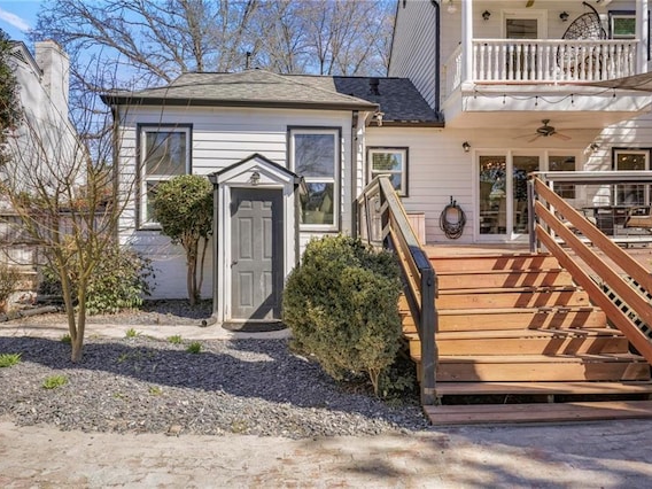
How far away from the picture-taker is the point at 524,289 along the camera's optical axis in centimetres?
523

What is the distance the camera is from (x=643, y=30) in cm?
898

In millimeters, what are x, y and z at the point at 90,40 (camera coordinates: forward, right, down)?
(17847, -8697, -7514)

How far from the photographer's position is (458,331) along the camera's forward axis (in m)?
4.74

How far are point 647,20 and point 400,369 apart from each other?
1057 cm

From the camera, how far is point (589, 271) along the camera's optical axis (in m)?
5.65

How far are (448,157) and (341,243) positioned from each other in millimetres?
6354

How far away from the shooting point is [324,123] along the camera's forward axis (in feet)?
28.7

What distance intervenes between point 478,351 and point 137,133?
696 cm

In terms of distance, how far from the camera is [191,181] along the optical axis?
26.1ft

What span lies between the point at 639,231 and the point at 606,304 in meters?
3.65

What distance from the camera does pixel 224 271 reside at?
24.3 ft

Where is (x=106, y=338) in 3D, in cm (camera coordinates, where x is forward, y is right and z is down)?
(600, -272, 116)

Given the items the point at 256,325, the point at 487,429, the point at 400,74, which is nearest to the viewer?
the point at 487,429

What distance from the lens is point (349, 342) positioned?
3.85 m

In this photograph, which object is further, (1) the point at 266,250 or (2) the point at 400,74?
(2) the point at 400,74

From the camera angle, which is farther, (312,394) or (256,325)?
(256,325)

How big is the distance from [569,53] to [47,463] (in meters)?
10.0

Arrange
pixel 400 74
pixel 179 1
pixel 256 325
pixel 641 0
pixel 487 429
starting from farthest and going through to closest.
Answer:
pixel 179 1
pixel 400 74
pixel 641 0
pixel 256 325
pixel 487 429

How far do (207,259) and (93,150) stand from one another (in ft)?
13.4

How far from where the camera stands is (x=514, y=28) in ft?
34.7

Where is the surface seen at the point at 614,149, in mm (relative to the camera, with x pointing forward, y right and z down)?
(10441, 6330, -2075)

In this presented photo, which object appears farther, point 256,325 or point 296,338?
point 256,325
